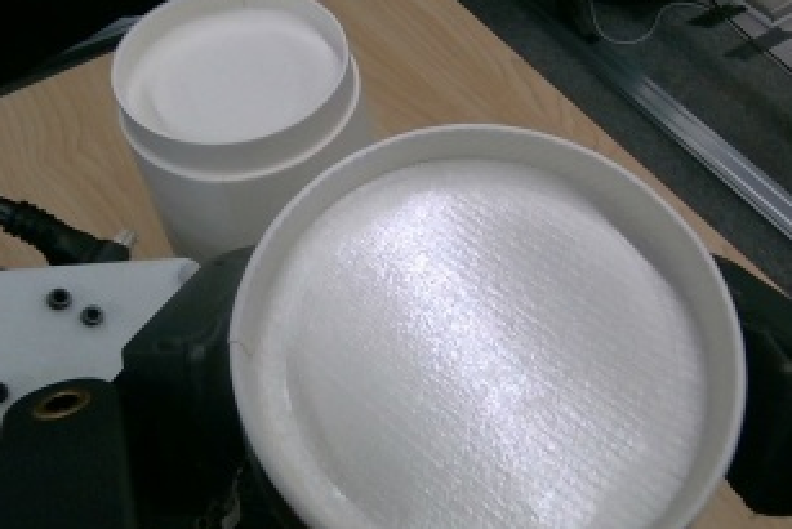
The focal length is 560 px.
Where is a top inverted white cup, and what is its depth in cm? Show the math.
Pixel: (486, 357)
Opposite edges: (230, 341), (741, 341)
Size in the image = 741 - 230 = 511 px
True size ≈ 6.7 cm
Depth = focal length · true size / size in the image = 560 · 6.7 / 511 = 7.3 cm
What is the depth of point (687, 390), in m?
0.074
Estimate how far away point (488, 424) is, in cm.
7.2
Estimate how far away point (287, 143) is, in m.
0.135
